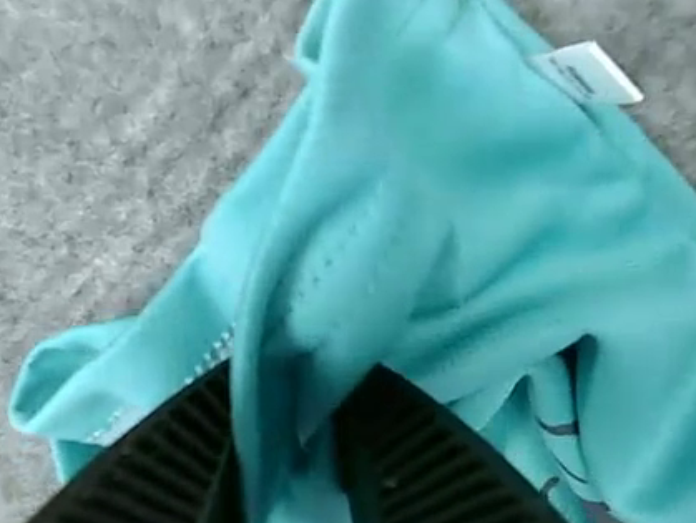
Of the point at column 487, row 102 and the point at column 193, row 454, the one in front from the camera's view is the point at column 193, row 454.
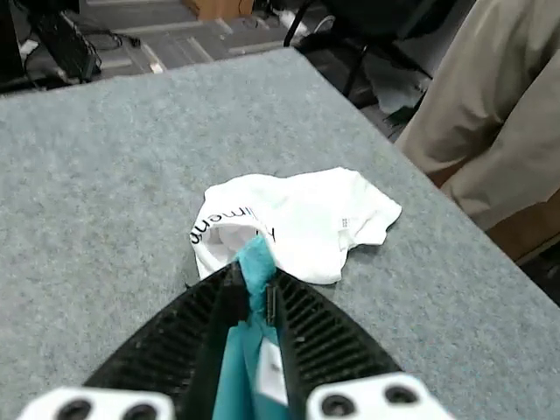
Of the point at column 151, row 86 and the white shirt seen at column 297, row 219, the one in front from the camera's view is the white shirt seen at column 297, row 219.
